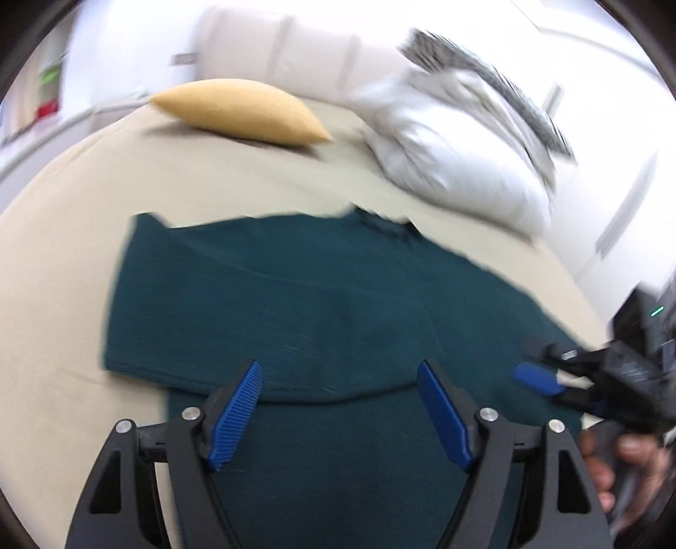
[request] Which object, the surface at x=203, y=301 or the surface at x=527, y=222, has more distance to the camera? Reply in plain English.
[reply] The surface at x=527, y=222.
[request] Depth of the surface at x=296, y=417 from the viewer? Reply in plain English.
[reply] Its depth is about 158 millimetres.
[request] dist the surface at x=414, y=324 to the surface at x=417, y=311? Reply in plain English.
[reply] roughly 21 millimetres
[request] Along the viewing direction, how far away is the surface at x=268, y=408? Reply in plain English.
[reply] Roughly 155 millimetres.
